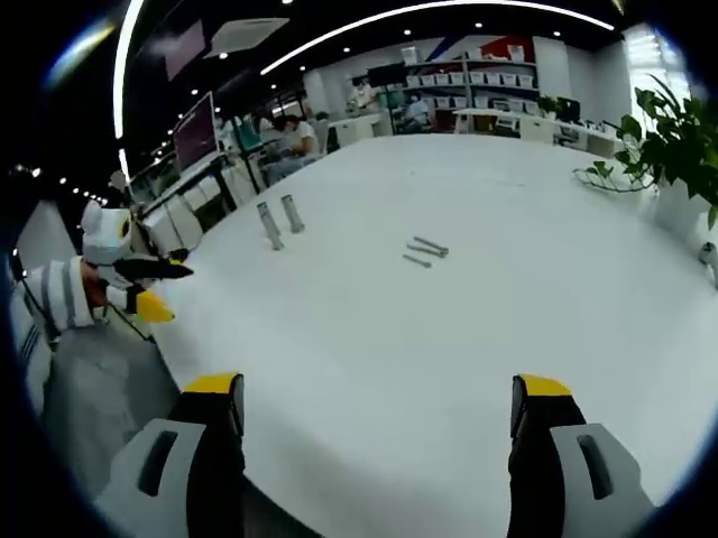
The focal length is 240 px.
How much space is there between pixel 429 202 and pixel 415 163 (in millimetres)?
263

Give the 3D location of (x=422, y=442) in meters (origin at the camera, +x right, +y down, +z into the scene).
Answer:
(0.034, 0.110, 0.124)

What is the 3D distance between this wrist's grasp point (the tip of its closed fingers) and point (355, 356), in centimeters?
6.5

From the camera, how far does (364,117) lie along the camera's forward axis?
310.5 cm

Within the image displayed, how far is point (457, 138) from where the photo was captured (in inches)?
31.20

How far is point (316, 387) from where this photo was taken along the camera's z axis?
17.1 cm

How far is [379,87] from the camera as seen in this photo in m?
3.46

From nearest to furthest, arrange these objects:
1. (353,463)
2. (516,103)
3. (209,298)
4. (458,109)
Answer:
1. (353,463)
2. (209,298)
3. (516,103)
4. (458,109)

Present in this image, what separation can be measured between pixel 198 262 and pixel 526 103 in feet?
17.38

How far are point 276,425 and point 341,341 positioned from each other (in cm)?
9.4

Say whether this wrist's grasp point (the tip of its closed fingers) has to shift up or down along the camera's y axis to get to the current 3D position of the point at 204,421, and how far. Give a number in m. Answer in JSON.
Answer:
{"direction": "up", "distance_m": 0.019}

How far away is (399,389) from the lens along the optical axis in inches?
6.23

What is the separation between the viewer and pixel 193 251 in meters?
0.46

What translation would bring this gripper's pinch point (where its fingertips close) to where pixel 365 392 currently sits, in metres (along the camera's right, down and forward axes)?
(-0.008, 0.026, 0.036)

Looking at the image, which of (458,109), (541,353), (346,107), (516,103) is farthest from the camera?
(346,107)

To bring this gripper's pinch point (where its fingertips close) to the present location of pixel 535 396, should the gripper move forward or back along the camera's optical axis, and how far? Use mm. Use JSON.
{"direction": "back", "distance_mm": 71}

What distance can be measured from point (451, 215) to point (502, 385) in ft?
0.82

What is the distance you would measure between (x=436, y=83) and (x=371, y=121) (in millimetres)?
2103

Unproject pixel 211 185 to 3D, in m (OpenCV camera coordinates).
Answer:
(-1.388, -0.774, 1.630)

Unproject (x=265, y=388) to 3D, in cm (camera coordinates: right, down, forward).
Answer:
(-9.1, 9.9, 17.5)

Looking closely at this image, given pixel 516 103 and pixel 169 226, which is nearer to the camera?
pixel 169 226

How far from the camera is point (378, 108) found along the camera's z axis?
366.2cm

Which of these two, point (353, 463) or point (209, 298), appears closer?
point (353, 463)

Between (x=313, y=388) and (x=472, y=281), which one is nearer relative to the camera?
(x=313, y=388)

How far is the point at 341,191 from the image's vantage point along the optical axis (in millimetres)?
499

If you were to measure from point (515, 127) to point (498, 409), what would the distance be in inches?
180.86

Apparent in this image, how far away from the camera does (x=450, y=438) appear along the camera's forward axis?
121 mm
